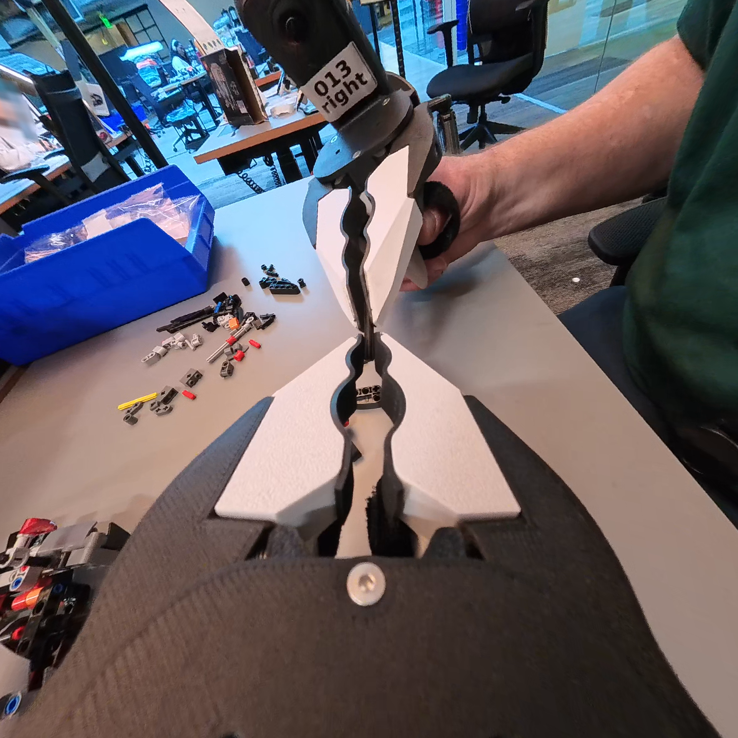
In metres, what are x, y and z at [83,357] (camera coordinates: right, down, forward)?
(-0.346, -0.014, 0.376)

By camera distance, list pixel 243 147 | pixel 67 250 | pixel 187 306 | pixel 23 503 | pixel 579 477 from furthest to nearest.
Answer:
pixel 243 147 > pixel 187 306 > pixel 67 250 > pixel 23 503 > pixel 579 477

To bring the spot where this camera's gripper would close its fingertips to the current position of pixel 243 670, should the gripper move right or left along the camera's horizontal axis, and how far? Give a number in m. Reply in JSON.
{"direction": "left", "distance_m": 0.017}

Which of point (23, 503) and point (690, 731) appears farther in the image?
point (23, 503)

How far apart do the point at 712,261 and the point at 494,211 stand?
0.439 ft

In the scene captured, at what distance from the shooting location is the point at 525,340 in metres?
0.23

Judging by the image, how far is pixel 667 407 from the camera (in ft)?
0.65

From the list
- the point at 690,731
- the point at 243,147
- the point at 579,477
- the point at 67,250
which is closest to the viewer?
the point at 690,731

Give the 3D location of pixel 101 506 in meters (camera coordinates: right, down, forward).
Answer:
(-0.201, 0.103, 0.233)

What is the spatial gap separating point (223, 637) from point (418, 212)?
166 millimetres

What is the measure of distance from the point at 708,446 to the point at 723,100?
19.2cm

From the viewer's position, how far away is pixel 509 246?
1487 millimetres

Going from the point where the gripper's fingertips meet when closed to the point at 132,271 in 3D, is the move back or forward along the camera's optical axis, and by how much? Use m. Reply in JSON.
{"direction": "forward", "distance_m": 0.201}

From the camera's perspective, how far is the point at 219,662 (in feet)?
0.14

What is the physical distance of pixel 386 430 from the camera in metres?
0.21

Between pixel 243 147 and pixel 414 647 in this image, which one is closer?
pixel 414 647

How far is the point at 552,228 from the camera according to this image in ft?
4.91

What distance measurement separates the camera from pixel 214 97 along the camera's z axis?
418.3 centimetres

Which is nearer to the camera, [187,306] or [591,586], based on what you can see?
[591,586]

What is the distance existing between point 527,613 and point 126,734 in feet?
0.17

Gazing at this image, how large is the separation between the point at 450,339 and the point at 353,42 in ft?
0.62

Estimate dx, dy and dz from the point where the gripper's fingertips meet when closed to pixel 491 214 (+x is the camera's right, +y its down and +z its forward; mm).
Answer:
(96, -106, 93)

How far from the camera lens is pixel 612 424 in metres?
0.18

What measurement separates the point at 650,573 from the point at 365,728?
166 millimetres

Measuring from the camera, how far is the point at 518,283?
0.880 feet

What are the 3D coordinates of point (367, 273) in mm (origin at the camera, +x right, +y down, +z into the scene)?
(-1, -45, 144)

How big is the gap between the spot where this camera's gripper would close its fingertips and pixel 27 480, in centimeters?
33.8
